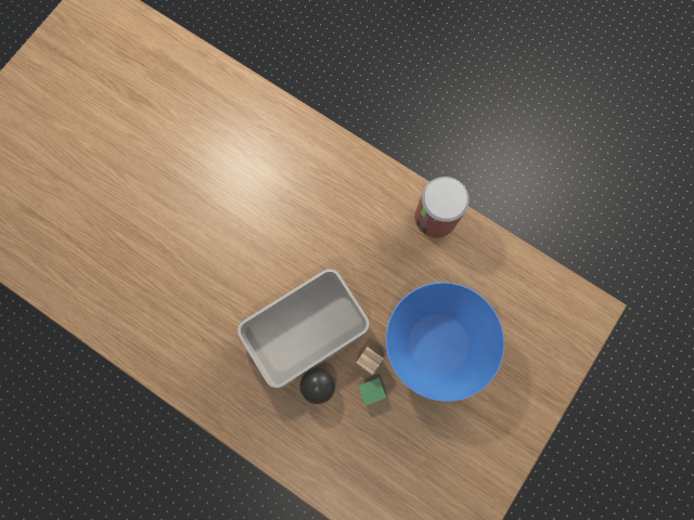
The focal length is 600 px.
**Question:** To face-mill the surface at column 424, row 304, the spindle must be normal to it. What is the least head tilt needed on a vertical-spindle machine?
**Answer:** About 57 degrees

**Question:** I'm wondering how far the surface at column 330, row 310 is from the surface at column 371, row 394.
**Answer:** About 0.155 m

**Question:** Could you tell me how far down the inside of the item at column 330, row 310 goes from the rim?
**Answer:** About 0.052 m

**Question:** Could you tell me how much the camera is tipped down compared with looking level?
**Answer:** About 78 degrees

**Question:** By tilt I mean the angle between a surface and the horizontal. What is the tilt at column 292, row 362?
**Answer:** About 0 degrees

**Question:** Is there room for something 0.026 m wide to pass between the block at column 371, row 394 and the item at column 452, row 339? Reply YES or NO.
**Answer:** YES

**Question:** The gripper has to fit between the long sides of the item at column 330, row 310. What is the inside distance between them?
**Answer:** About 0.111 m

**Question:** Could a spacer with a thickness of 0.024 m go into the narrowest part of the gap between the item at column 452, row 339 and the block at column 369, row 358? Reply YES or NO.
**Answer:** NO

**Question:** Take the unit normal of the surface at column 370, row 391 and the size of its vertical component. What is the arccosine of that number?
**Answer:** About 0 degrees

